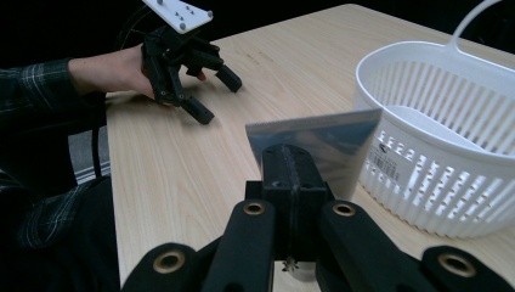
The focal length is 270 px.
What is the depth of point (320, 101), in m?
0.37
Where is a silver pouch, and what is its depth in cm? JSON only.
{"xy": [328, 142], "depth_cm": 10.1}
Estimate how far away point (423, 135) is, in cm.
16.3
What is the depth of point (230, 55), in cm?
50.6
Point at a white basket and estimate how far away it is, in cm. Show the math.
Position in the image: (451, 128)
Edges: (434, 44), (434, 234)
Apparent size = 234 − 44 = 190 px
Actual size ≈ 16.8 cm
Distance from the camera = focal length × actual size / apparent size = 270 × 16.8 / 190 = 23.9 cm
